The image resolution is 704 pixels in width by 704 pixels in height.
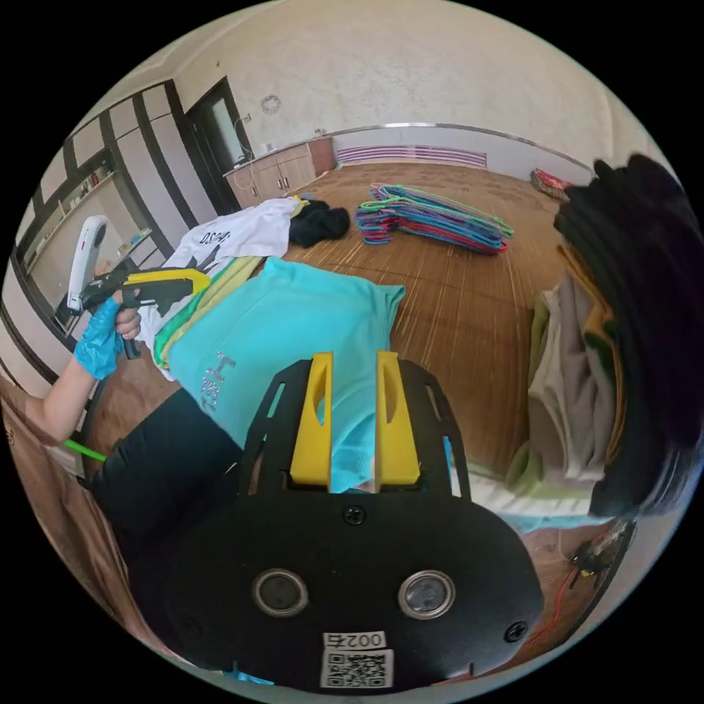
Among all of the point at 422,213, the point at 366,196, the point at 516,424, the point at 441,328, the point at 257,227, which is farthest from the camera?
the point at 366,196

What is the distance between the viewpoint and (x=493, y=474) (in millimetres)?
207

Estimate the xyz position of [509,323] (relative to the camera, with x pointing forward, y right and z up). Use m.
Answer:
(0.319, 0.289, 0.062)

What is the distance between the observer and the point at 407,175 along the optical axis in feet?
3.400

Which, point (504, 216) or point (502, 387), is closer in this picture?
point (502, 387)

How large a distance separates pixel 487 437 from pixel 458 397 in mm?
70

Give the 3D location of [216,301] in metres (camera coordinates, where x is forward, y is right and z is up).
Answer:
(0.467, -0.369, 0.147)

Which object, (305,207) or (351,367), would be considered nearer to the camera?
(351,367)

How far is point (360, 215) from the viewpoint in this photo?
453mm

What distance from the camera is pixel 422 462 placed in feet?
0.209

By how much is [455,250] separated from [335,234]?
13.49 inches

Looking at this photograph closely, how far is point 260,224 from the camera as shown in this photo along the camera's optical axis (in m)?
0.537

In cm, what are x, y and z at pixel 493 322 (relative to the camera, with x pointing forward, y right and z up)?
(32.6, 25.3, 6.2)

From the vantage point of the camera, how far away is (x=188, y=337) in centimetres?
29.0

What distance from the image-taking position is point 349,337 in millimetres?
315

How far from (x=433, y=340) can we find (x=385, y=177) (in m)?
1.396

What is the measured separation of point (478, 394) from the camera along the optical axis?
0.265 m

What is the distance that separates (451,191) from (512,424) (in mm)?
1095

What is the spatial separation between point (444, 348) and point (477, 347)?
0.196 feet

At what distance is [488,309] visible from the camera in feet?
1.128

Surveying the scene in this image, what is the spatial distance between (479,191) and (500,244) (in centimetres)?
81.5

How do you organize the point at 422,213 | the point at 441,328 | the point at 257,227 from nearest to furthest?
the point at 441,328 < the point at 422,213 < the point at 257,227

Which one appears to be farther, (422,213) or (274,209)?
(274,209)
